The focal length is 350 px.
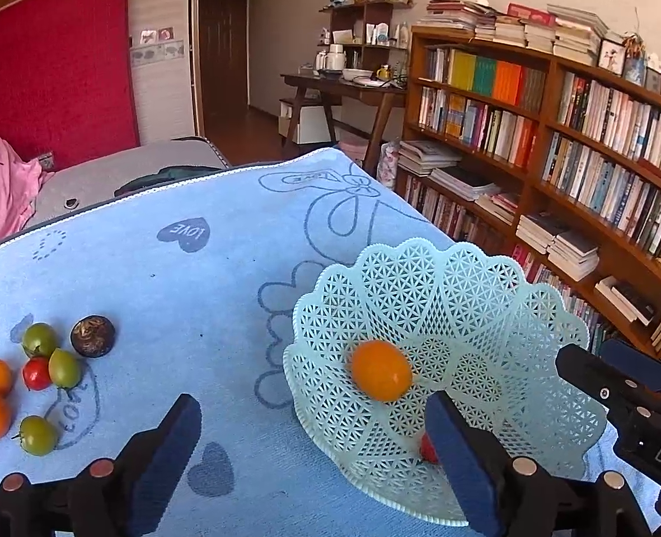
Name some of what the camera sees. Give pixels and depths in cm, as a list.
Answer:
- basket [473, 294]: 27.3 cm
- cloth [182, 283]: 30.6 cm

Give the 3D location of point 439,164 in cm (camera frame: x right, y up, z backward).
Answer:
(56.9, 55.0, -168.7)

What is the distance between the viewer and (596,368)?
123 millimetres

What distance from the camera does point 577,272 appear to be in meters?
1.063

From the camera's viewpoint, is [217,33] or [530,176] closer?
[530,176]

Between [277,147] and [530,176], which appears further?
[277,147]

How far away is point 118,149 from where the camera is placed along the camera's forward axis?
94.76 inches

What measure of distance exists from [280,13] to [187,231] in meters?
4.211

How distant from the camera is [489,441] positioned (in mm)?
78

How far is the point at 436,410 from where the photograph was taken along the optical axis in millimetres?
98

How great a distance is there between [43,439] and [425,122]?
6.260 feet

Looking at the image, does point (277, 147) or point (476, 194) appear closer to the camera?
point (476, 194)

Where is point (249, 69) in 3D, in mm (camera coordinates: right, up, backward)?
(-1197, 3156, -4644)

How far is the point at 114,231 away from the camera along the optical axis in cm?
37.7

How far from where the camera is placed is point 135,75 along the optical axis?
2.390 meters

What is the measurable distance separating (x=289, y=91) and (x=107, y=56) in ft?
6.783

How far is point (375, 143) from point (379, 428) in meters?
1.754

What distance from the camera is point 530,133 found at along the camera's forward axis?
116.6cm
